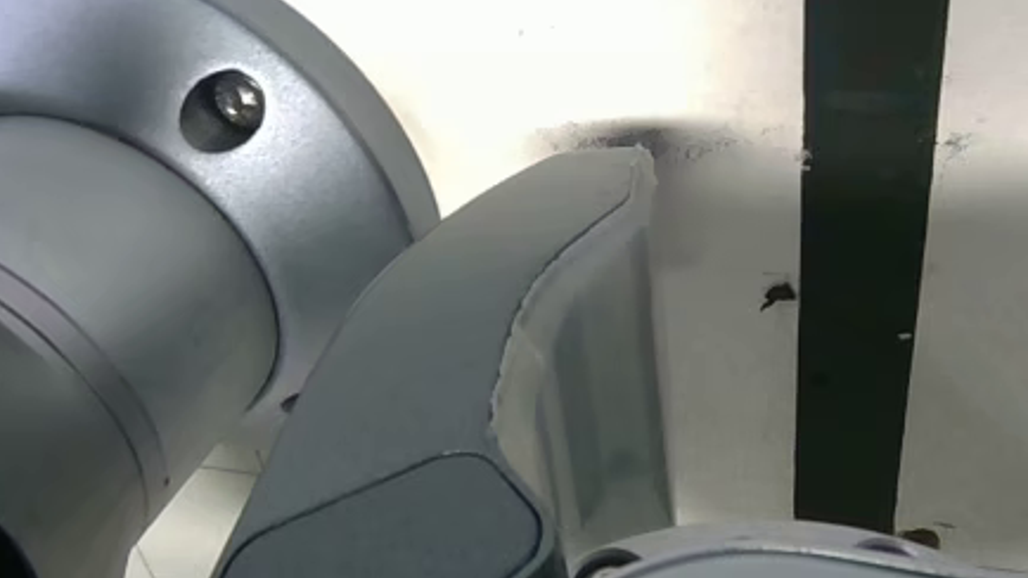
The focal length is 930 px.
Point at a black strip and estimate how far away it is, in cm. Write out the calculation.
Location: (884, 126)
Opposite edges: (803, 120), (937, 133)
Size in the image = √((937 - 803)² + (133 - 120)²) = 135 px
True size ≈ 2.0 cm
Distance = focal length × true size / size in the image = 930 × 2.0 / 135 = 13.8 cm
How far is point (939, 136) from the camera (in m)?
0.140
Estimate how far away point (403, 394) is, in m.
0.082
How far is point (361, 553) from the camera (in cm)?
6.9
